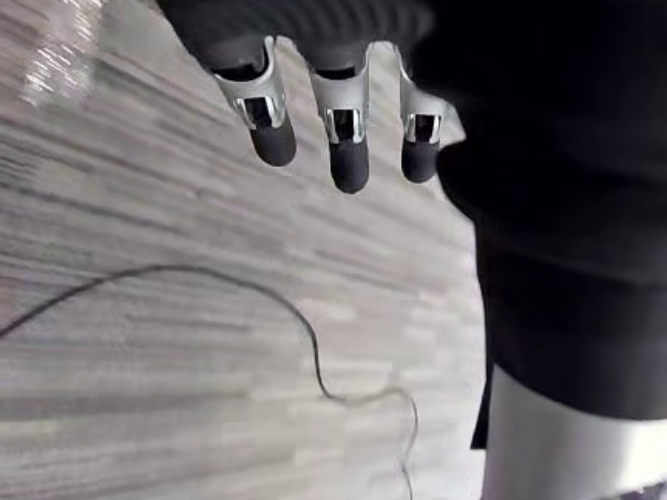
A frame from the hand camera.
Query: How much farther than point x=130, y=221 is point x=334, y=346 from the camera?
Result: about 323 mm
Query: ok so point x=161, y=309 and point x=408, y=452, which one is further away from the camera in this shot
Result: point x=408, y=452
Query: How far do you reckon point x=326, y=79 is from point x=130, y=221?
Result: about 580 mm
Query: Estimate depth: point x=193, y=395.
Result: about 802 mm
